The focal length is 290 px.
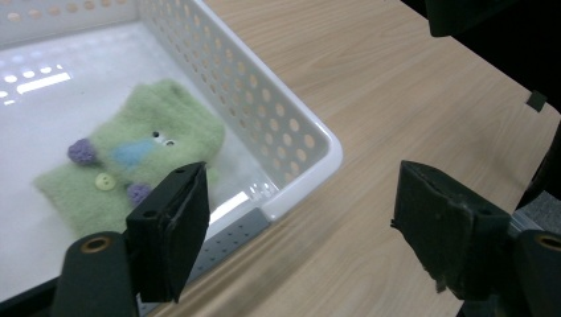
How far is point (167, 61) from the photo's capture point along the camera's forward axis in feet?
0.95

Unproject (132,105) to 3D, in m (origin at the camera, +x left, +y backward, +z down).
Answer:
(0.097, -0.189, -0.035)

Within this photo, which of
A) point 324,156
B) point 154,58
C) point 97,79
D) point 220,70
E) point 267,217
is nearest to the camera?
point 267,217

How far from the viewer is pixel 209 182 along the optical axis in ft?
0.74

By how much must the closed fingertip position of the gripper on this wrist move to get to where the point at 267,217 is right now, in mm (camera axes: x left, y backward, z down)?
(16, -23, 20)

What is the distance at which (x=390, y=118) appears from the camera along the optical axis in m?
0.32

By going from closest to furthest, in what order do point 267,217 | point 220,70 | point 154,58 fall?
point 267,217, point 220,70, point 154,58

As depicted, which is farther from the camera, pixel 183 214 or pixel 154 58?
pixel 154 58

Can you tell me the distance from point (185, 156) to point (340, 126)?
16.8 cm

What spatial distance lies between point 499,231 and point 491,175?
0.30 metres

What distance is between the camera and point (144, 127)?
0.19 m

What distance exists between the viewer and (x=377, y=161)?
0.28 m

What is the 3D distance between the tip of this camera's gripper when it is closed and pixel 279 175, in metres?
0.11

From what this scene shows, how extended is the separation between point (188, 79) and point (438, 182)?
0.26 meters

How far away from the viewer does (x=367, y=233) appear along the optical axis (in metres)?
0.24

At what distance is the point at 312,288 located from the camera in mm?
202

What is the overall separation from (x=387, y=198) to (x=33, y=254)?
0.26 meters

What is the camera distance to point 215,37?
218 millimetres

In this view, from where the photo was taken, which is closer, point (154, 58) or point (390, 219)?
point (390, 219)

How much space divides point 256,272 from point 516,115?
39.9 centimetres

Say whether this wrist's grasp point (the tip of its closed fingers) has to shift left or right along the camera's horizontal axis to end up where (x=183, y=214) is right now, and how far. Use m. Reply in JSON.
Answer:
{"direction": "left", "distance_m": 0.035}

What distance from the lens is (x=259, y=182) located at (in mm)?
237

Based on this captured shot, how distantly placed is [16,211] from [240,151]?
15.7 centimetres

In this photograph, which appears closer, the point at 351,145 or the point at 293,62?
the point at 351,145

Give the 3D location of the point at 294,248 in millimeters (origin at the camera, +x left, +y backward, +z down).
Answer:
(-10, -215, 68)

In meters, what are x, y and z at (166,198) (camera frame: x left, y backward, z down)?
(0.029, -0.074, 0.010)

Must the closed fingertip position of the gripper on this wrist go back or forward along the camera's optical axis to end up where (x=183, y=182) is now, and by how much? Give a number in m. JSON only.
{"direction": "back", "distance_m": 0.032}
